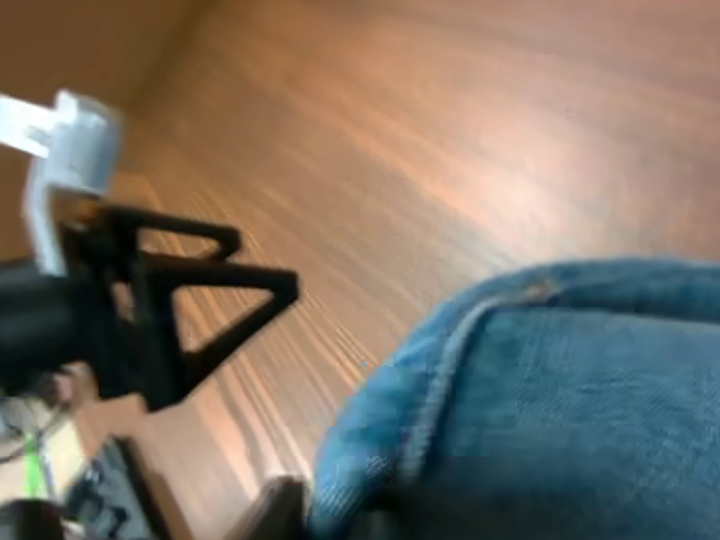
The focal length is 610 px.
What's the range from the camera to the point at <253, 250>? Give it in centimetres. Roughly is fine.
56
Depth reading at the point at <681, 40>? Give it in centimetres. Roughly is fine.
41
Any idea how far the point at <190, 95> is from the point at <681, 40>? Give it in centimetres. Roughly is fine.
53
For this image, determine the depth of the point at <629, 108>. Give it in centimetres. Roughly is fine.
41
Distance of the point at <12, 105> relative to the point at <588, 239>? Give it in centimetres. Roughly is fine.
33
